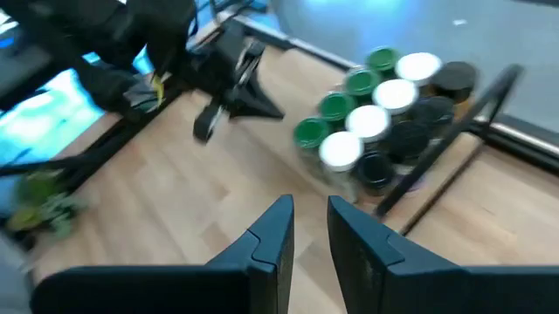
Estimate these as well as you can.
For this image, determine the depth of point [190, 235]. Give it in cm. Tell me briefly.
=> It's roughly 50.6 centimetres from the lens.
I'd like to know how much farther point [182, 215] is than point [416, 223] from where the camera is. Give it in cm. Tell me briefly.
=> Around 14.1 centimetres deeper.
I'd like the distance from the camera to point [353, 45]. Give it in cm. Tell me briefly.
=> The depth is 178.8 centimetres.
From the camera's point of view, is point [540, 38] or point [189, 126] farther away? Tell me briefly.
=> Point [540, 38] is the farther one.
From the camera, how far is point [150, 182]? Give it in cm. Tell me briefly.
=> 60.8 centimetres.
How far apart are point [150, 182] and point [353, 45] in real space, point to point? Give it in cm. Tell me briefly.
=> Around 158.2 centimetres.
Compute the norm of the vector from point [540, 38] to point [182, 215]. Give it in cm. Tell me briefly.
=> The distance is about 179.4 centimetres.
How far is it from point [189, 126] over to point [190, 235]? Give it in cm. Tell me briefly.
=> My estimate is 26.5 centimetres.
